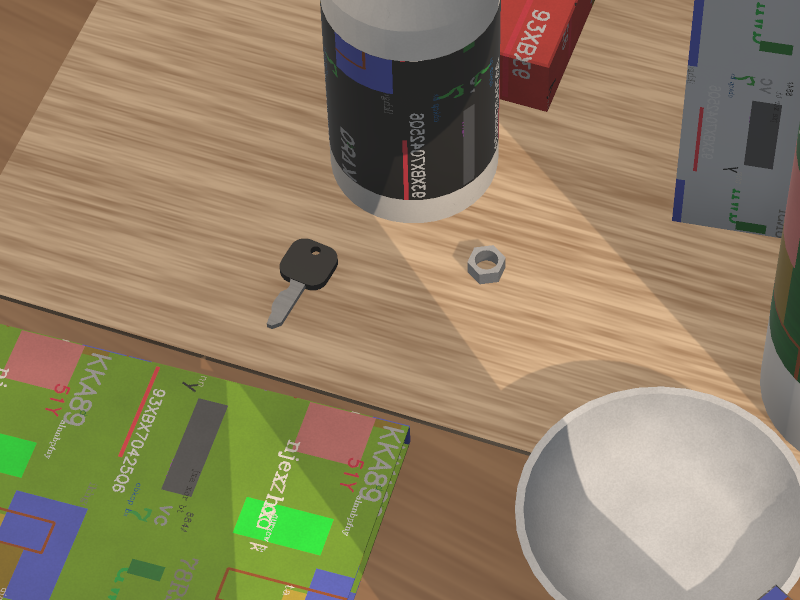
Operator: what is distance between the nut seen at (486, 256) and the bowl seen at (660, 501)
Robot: 12.6 cm.
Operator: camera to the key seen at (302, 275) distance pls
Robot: 105.9 cm.
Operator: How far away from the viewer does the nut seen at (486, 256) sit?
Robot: 106.4 cm.
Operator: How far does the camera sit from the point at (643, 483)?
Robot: 100.3 cm.
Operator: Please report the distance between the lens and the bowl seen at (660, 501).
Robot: 99.9 cm.
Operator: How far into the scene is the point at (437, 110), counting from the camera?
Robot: 102.2 cm.
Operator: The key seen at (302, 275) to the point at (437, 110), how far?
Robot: 8.8 cm.
